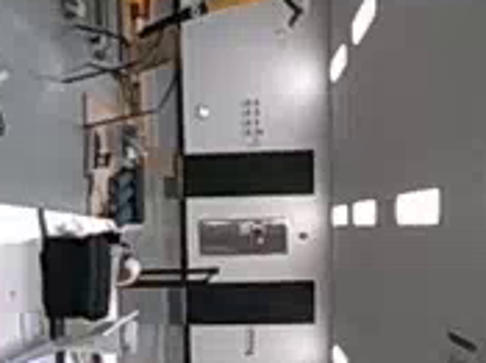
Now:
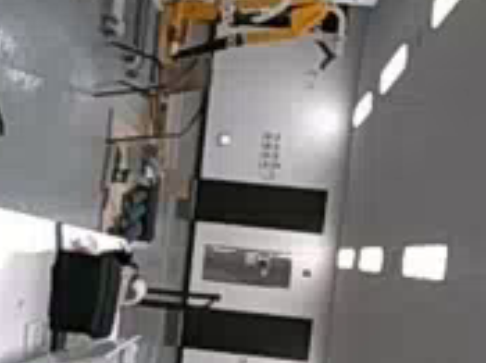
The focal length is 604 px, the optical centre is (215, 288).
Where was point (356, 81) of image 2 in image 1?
[329, 36]
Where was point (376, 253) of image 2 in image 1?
[369, 206]
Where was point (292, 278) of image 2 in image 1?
[289, 242]
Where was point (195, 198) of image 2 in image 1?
[182, 175]
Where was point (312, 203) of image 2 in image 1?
[299, 165]
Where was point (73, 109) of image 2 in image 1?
[45, 98]
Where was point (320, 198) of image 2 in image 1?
[307, 159]
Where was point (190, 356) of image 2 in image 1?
[197, 332]
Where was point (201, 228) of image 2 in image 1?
[191, 204]
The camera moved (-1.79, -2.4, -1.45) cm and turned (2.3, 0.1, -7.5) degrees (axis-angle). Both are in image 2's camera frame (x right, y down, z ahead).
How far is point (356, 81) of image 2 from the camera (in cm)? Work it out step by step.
Same point in image 1: (329, 36)
Lens distortion: small
Corrected for the turn = (329, 36) rotated by (-2.3, -0.1, 7.5) degrees = (356, 81)
Parallax in x = 356 - 356 = 0 px, too small to triangulate
Estimated depth ≈ 893.0 cm
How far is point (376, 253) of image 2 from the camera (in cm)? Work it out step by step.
Same point in image 1: (369, 206)
Lens distortion: small
Corrected for the turn = (369, 206) rotated by (-2.3, -0.1, 7.5) degrees = (375, 251)
Parallax in y = 251 - 253 = -2 px, too small to triangulate
Estimated depth ≈ 674.5 cm
